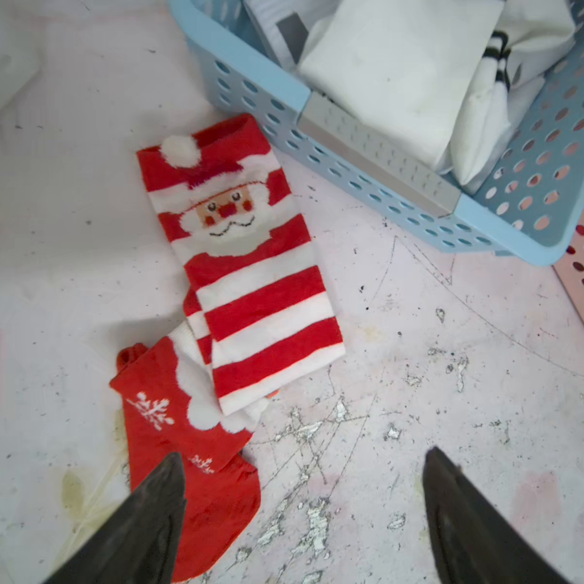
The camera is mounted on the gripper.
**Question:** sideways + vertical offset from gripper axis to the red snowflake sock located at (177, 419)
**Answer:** Aligning the claw with the red snowflake sock located at (177, 419) in the end effector's frame takes 0.069 meters to the left and 0.054 meters down.

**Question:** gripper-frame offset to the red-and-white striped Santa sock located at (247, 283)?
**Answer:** Relative to the jaws and in their own frame, the red-and-white striped Santa sock located at (247, 283) is 0.032 meters to the left, 0.005 meters up and 0.103 meters forward.

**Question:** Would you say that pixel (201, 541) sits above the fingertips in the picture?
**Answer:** No.

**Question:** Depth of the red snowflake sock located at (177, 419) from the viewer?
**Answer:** Judging by eye, the red snowflake sock located at (177, 419) is 0.179 meters from the camera.

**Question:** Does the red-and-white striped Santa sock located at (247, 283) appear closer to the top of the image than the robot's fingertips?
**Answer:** Yes.

